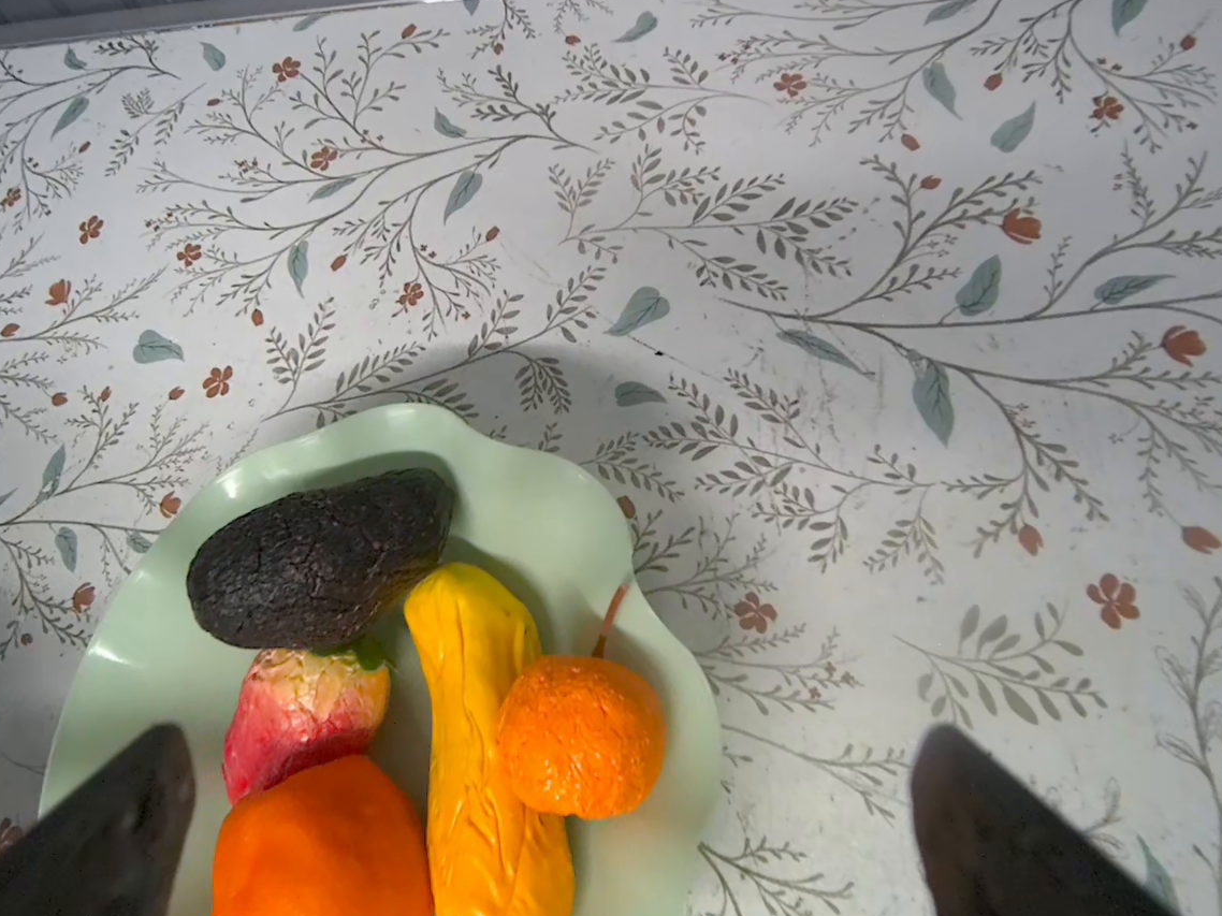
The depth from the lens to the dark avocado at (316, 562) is 9.3 in.
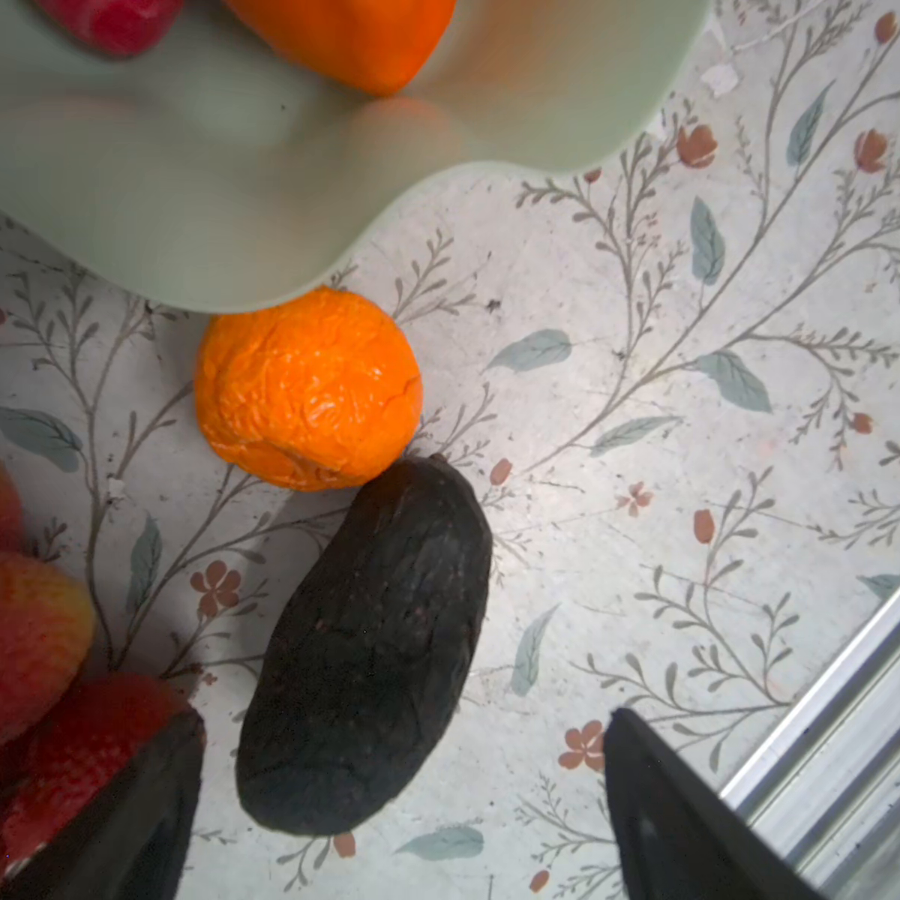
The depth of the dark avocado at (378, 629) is 4.4 in.
